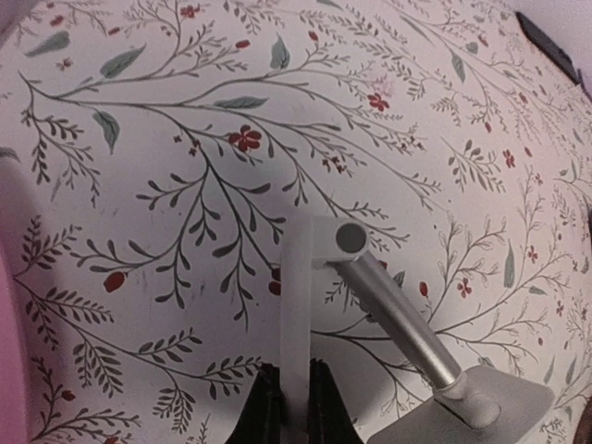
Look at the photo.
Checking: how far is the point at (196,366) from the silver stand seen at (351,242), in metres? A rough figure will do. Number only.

0.09

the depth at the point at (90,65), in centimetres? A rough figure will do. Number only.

14

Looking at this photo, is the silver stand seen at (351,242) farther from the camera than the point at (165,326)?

no

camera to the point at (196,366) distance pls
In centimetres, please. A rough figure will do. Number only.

12

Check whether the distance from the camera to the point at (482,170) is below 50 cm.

yes

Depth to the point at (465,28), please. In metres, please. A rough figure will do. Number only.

0.26

